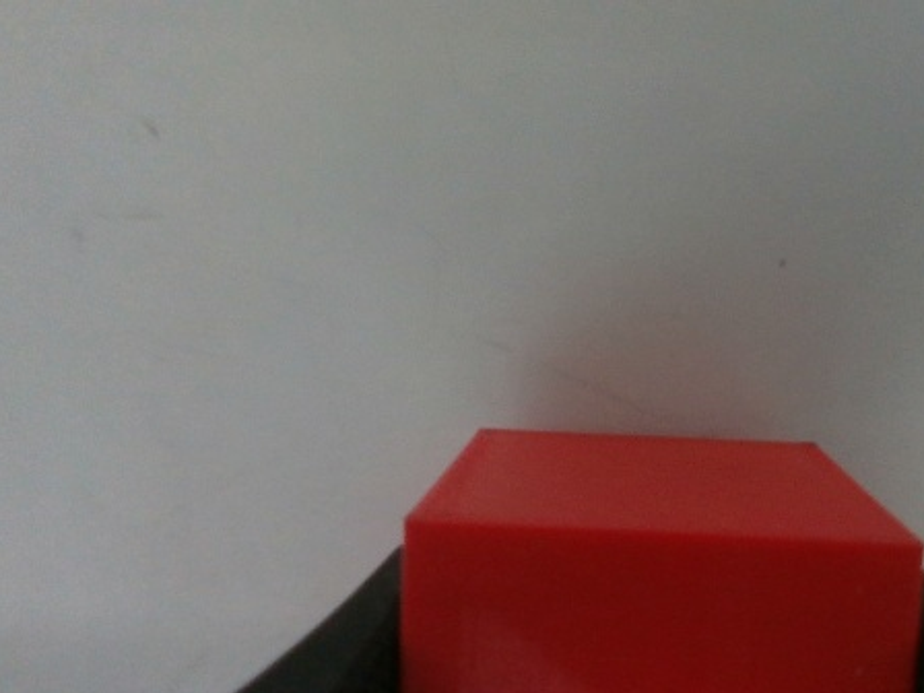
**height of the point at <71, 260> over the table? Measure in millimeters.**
0 millimeters.

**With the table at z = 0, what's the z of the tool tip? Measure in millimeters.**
29 millimeters.

